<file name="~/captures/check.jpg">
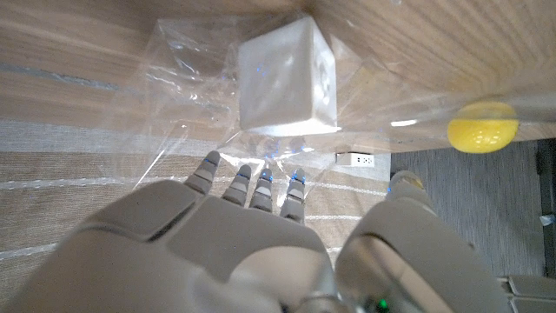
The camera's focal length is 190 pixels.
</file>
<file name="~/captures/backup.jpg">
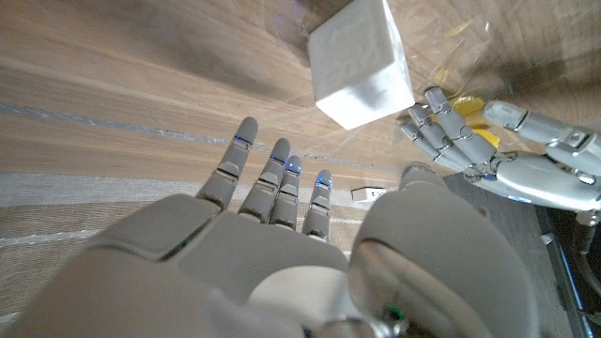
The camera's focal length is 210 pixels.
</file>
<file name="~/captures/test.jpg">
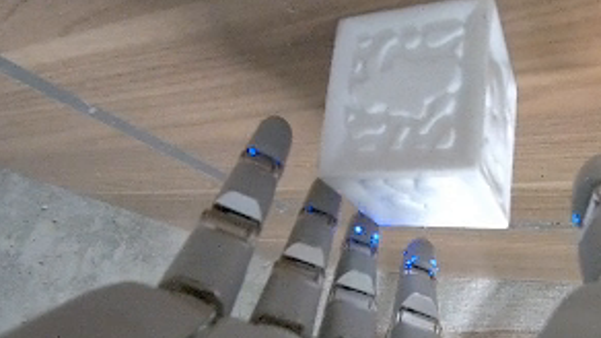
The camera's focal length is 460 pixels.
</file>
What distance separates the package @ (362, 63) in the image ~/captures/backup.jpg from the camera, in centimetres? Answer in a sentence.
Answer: Seen from the camera, the package @ (362, 63) in the image ~/captures/backup.jpg lies at a depth of 12.6 centimetres.
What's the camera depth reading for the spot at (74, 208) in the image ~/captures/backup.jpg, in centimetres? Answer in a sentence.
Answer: The estimated depth of the spot at (74, 208) in the image ~/captures/backup.jpg from the camera is 38.7 centimetres.
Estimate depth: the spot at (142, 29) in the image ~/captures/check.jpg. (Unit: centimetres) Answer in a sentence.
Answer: Relative to the camera, the spot at (142, 29) in the image ~/captures/check.jpg sits at a depth of 12.3 centimetres.
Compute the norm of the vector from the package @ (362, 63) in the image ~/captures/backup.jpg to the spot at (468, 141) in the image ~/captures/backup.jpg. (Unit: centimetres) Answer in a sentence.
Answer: Measured point to point, the package @ (362, 63) in the image ~/captures/backup.jpg and the spot at (468, 141) in the image ~/captures/backup.jpg are 20.1 centimetres apart.
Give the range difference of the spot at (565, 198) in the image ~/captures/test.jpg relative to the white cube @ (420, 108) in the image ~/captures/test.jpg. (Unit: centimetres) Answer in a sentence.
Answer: Taking the white cube @ (420, 108) in the image ~/captures/test.jpg as the reference, the spot at (565, 198) in the image ~/captures/test.jpg is farther away by 12.9 centimetres.
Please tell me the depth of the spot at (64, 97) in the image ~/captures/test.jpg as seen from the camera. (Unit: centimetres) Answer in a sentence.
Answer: The spot at (64, 97) in the image ~/captures/test.jpg lies at roughly 28.3 centimetres from the camera.
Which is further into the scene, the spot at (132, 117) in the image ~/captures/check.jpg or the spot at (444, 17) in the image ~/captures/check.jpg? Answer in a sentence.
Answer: Comparing how far the spot at (132, 117) in the image ~/captures/check.jpg and the spot at (444, 17) in the image ~/captures/check.jpg are from the camera, the farther is the spot at (132, 117) in the image ~/captures/check.jpg.
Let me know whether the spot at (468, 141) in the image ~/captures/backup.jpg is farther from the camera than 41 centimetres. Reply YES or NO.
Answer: NO
